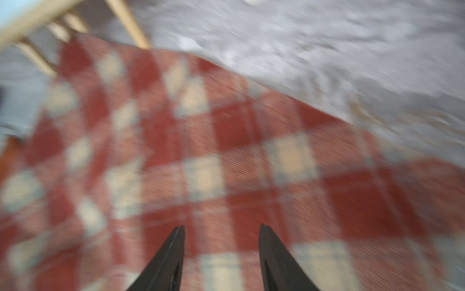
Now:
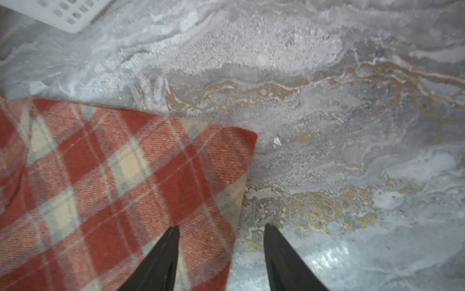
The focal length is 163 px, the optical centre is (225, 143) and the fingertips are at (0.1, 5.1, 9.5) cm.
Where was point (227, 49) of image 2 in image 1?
[447, 78]
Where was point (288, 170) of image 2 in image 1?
out of view
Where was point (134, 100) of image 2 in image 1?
[305, 93]
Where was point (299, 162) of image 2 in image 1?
out of view
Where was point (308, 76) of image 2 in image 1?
out of view
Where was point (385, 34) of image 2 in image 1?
out of view
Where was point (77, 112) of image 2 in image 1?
[240, 85]
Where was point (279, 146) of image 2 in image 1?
out of view
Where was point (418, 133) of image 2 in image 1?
out of view
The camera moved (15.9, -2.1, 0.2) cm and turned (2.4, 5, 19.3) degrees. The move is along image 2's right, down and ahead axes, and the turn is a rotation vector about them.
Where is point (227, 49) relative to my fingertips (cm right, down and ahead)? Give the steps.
In image 1: (447, 78)
Lens distortion: small
Without the rotation = (447, 78) rotated by (-2.4, -5, -19.3) degrees = (379, 32)
Disparity in x = 379 - 227 = 152 px
Pixels from centre = 379 - 225 = 154 px
Depth = (focal length × move right - pixels from centre × move ahead) / disparity = (163 × 15.9 - 154 × 0.2) / 152 = (2591.7 - 30.8) / 152 = 2560.9 / 152 = 16.8 cm
Right of the camera ≈ 0.2 cm
Down from the camera ≈ -9.1 cm
Offset = (right, down, depth) - fingertips = (0.2, -9.1, 16.8) - (0.1, 5.1, 9.5) = (0.1, -14.2, 7.3) cm
Between the fingers? no
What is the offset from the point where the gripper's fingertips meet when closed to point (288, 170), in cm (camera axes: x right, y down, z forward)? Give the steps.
In image 1: out of view, so can't triangulate
Estimated depth ≈ 13.6 cm
Right of the camera ≈ 5.3 cm
Down from the camera ≈ 2.0 cm
Offset = (right, down, depth) - fingertips = (5.3, 2.0, 13.6) - (0.1, 5.1, 9.5) = (5.2, -3.1, 4.1) cm
Between the fingers? no
